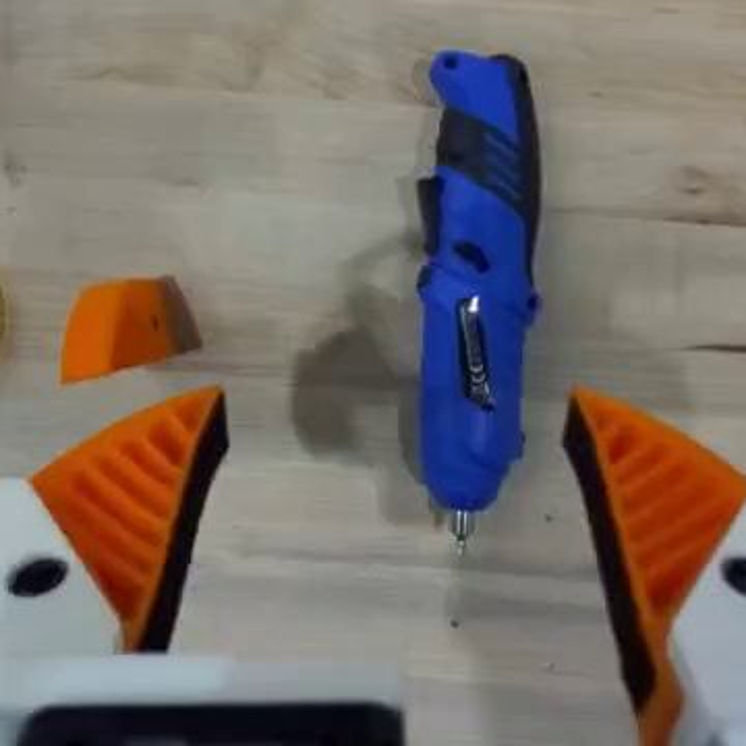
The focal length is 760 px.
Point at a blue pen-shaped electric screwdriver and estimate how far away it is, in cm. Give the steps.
Location: (481, 187)
Endpoints: (479, 56), (479, 510)
Apparent size = 510 - 56 = 454 px
Physical size ~ 20.0 cm
Depth = focal length * physical size / apparent size = 760 * 20.0 / 454 = 33.5 cm
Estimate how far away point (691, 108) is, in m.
0.360
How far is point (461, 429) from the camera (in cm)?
33.3
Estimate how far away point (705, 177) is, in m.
0.363
